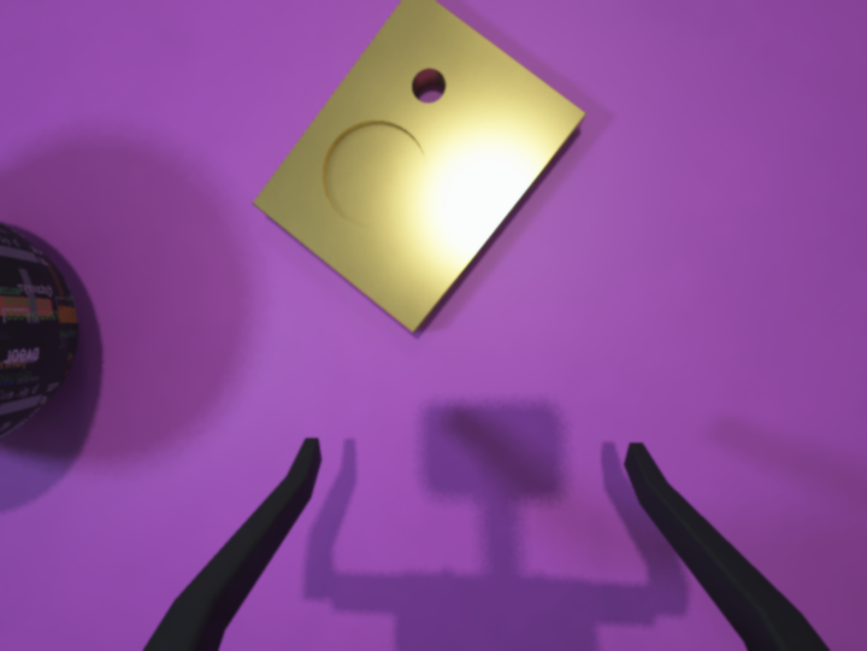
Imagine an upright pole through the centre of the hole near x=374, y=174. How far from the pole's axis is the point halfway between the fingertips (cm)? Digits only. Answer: 10
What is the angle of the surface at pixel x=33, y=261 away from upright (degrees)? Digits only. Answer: 18
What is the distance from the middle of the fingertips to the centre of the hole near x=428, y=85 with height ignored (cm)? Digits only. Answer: 13
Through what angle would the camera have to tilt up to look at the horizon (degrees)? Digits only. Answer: 84
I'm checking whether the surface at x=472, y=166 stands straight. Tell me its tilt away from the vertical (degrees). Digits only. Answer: 90
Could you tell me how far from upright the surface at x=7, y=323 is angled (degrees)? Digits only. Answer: 8
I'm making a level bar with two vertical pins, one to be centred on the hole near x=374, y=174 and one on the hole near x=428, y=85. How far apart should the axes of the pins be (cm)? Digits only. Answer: 4
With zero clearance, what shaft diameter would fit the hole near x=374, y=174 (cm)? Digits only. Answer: 4
